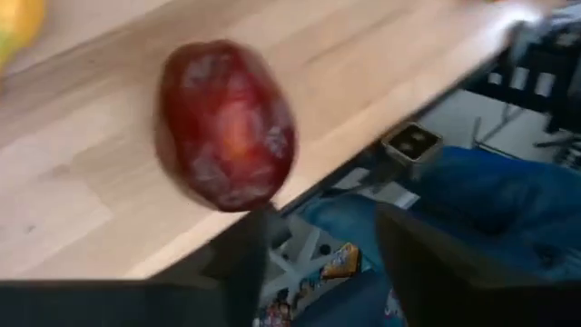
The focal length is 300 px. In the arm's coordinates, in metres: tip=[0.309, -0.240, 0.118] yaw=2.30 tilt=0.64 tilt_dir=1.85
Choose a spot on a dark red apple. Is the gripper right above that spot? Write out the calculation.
Dark red apple: pixel (227, 127)
Spot straight below the gripper: (262, 162)
Offset right in the image ≈ -0.013 m
Offset up in the image ≈ 0.020 m
Image right, in the arm's axes = (cos(yaw), sin(yaw)) = (cos(2.30), sin(2.30)) = (-0.666, 0.746)
Image up, in the arm's axes = (-sin(yaw), cos(yaw)) = (-0.746, -0.666)
Move = offset right × image right + offset up × image up = -0.013 × (-0.666, 0.746) + 0.020 × (-0.746, -0.666) = (-0.006, -0.023) m
New position = tip + move = (0.309, -0.240) + (-0.006, -0.023) = (0.303, -0.263) m
Distance to move = √((-0.006)² + (-0.023)²) = 0.024 m
Lined up (within 0.02 m)? 0.024 ≥ 0.02, so no
